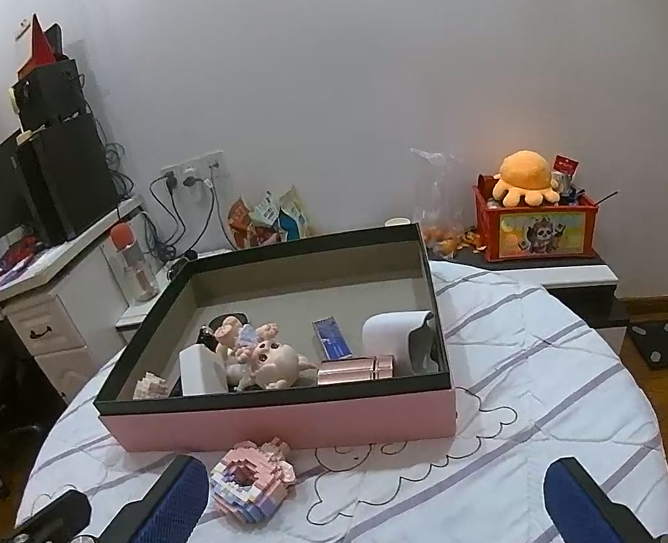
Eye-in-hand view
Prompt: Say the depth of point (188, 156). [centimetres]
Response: Close to 127.2 cm.

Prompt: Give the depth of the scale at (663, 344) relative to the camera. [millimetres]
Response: Roughly 1094 mm from the viewpoint.

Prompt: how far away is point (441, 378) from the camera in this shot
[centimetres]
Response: 22.9 cm.

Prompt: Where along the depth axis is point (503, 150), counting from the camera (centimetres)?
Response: It's roughly 111.5 cm from the lens.

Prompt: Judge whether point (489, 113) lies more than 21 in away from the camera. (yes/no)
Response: yes

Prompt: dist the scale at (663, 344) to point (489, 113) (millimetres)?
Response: About 1029 mm apart.

